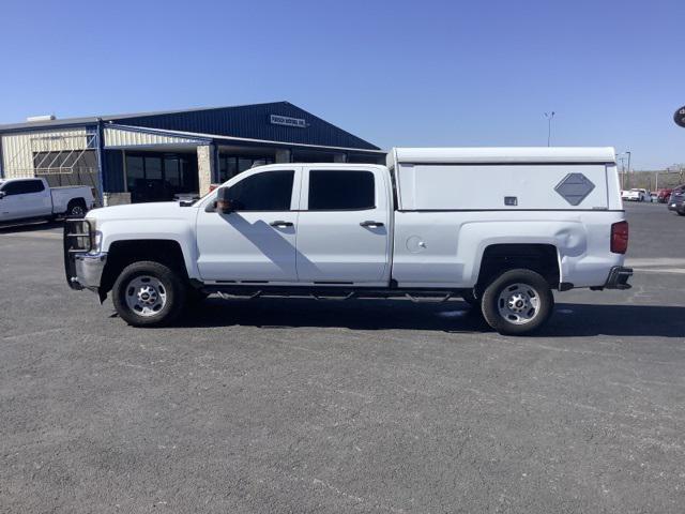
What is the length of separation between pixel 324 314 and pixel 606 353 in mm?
3639

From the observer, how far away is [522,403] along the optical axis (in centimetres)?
504

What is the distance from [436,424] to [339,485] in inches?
46.0

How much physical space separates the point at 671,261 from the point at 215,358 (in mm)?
12241

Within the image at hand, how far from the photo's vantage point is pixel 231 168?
131 feet

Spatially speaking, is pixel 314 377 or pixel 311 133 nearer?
pixel 314 377

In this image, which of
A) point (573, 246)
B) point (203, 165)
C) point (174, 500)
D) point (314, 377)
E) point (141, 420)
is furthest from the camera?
point (203, 165)

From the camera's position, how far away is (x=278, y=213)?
730 centimetres

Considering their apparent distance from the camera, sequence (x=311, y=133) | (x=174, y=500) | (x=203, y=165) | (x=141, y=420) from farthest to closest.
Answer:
1. (x=311, y=133)
2. (x=203, y=165)
3. (x=141, y=420)
4. (x=174, y=500)

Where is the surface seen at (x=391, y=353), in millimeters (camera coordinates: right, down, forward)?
(518, 1029, 6426)

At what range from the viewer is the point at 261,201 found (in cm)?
741

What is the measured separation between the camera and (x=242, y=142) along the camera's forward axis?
100 feet

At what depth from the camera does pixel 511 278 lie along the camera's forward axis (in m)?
7.17

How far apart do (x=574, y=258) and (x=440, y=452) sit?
3.83 meters

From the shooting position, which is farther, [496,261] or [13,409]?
[496,261]

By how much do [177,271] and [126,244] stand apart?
2.24ft

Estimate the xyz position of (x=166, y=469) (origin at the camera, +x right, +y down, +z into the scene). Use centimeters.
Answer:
(-111, 135, 383)

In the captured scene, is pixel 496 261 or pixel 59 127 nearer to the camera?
pixel 496 261

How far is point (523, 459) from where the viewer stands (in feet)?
13.2

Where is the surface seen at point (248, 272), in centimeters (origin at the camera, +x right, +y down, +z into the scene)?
(-114, 19, 737)

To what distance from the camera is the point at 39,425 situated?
448 centimetres

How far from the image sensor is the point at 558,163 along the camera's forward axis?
7141 millimetres

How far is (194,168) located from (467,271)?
33896 mm
